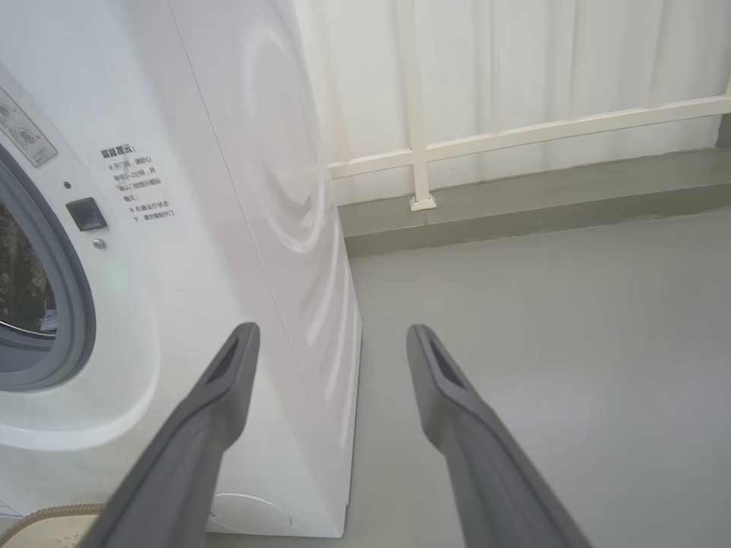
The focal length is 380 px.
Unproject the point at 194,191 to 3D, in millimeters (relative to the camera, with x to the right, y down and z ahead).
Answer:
(-96, -47, 205)

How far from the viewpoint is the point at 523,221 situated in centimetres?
97.3

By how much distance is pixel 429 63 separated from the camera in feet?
3.10

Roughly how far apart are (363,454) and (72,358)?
1.287 feet

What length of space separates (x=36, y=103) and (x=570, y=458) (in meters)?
0.62

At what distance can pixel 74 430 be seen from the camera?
358mm

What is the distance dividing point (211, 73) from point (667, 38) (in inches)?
43.62

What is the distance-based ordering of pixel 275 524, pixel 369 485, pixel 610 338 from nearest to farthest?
pixel 275 524
pixel 369 485
pixel 610 338

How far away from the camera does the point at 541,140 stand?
1.02 m

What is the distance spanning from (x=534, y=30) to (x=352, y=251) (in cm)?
64.3

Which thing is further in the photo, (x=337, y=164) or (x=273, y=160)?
(x=337, y=164)

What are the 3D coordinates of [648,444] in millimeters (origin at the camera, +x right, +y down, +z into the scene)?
(353, 214, 486)

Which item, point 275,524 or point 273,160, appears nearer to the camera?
point 273,160

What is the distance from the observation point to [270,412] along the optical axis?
29.7cm

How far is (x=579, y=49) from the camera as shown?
0.94 metres

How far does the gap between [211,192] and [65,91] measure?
0.09 m

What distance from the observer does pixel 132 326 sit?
10.87 inches

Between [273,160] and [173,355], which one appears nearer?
[173,355]

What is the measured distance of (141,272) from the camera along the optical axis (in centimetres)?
23.8

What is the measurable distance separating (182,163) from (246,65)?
0.15 m

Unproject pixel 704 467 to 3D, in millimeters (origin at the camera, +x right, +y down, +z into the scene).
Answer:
(395, 226, 449)

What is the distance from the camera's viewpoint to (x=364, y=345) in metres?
0.73

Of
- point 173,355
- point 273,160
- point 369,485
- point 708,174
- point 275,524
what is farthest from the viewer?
point 708,174
